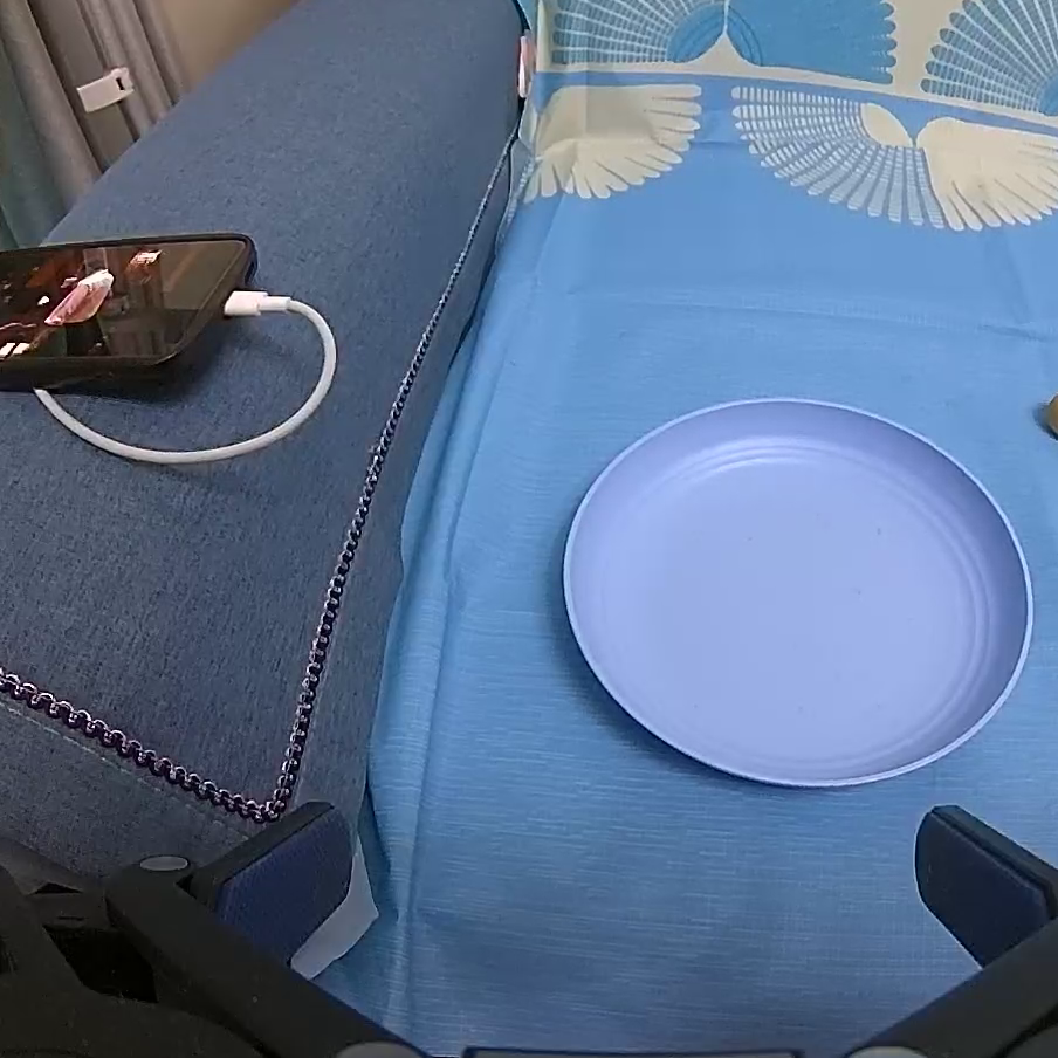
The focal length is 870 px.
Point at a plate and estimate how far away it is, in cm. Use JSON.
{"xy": [797, 588], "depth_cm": 38.0}
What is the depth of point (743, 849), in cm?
31.8
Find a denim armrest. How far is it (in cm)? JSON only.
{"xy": [76, 657], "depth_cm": 21.7}
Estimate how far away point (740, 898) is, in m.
0.31
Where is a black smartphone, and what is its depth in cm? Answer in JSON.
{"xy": [69, 314], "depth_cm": 25.5}
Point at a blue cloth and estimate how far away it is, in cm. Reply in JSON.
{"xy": [583, 890], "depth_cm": 31.0}
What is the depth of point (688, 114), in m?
0.60
